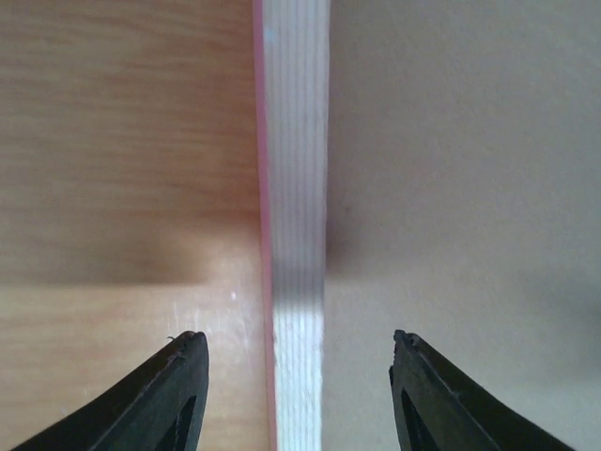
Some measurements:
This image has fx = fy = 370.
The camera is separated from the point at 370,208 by 4.8 inches.
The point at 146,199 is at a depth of 4.1 inches.
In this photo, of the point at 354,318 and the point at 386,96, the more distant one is the point at 354,318.
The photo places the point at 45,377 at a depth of 4.5 inches.
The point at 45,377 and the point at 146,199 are 2.6 inches apart.
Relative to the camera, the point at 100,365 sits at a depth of 4.6 inches.
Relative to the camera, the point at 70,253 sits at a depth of 4.1 inches.
